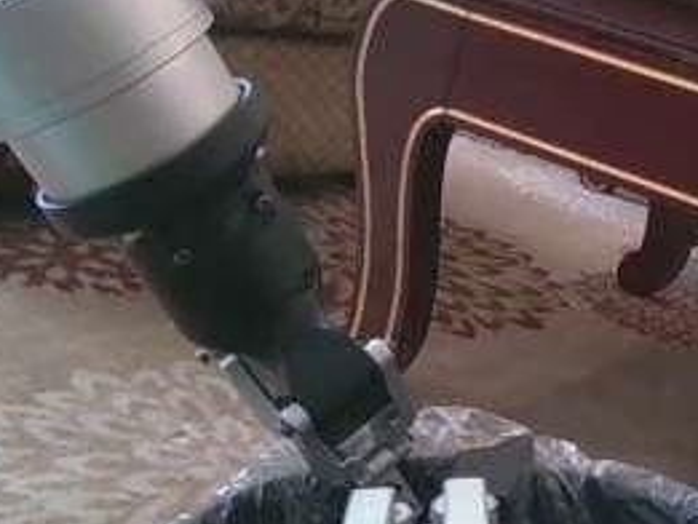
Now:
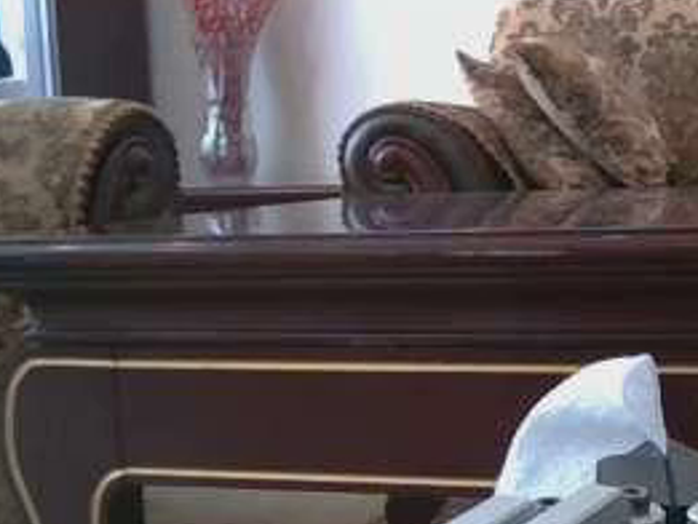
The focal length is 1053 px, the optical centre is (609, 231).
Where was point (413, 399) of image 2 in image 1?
out of view
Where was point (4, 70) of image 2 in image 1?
out of view
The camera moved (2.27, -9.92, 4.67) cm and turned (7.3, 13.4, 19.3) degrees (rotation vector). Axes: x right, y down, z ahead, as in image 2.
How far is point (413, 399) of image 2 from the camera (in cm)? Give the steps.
Same point in image 1: out of view, so can't triangulate
Estimated depth ≈ 81.7 cm
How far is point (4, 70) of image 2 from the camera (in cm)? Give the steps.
Same point in image 1: out of view, so can't triangulate
Estimated depth ≈ 285.9 cm
